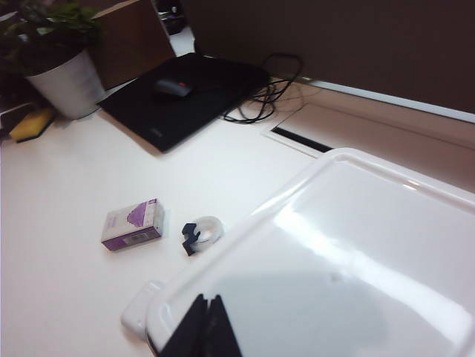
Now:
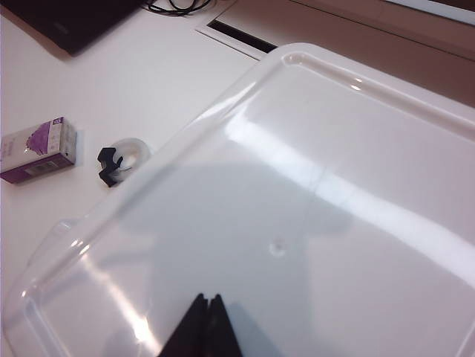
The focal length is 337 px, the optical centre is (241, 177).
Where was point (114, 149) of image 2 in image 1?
[195, 225]
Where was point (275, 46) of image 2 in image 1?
[329, 147]
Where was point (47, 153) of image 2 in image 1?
[142, 226]
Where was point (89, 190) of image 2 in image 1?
[172, 258]
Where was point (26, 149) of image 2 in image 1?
[126, 222]
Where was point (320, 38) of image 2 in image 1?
[367, 140]
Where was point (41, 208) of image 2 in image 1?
[133, 271]
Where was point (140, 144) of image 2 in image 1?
[216, 221]
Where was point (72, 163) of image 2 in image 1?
[160, 235]
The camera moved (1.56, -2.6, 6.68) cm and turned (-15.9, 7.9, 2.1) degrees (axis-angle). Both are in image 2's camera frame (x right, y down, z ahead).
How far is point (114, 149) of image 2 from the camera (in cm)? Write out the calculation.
Match in image 1: (195, 225)
Lens distortion: small
With the camera's turn undone = (195, 225) rotated by (15.9, -7.9, -2.1) degrees = (146, 133)
Parallax in x = 146 − 114 = 32 px
Pixels from centre = 146 − 241 = -95 px
Depth = (focal length × move right − pixels from centre × move ahead) / parallax = (337 × 1.56 − (-95) × 6.68) / 32 = (525.72 − (-634.6)) / 32 = 1160.32 / 32 = 36.3 cm
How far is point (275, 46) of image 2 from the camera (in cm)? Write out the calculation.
Match in image 1: (329, 147)
Lens distortion: small
With the camera's turn undone = (329, 147) rotated by (15.9, -7.9, -2.1) degrees = (282, 47)
Parallax in x = 282 − 275 = 7 px, too small to triangulate
Depth ≈ 40.4 cm
